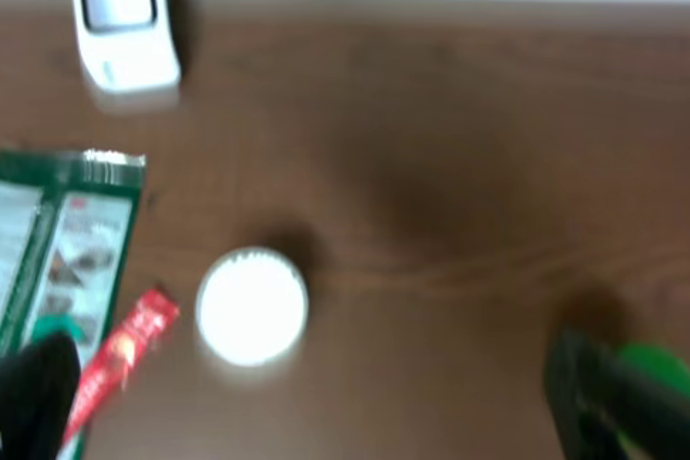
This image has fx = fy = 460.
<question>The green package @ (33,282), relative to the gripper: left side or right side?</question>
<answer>left</answer>
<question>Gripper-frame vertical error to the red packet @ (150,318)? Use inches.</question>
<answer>7.3 down</answer>
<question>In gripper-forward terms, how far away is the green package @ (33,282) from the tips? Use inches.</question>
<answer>10.2</answer>
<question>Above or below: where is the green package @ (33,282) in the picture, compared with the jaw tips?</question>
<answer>Above.</answer>
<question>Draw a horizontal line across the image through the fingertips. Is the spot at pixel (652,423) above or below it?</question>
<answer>Below.</answer>
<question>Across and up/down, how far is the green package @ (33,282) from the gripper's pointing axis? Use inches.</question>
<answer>9.4 to the left and 6.2 down</answer>
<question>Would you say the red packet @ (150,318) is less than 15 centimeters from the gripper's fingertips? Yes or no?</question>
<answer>No.</answer>
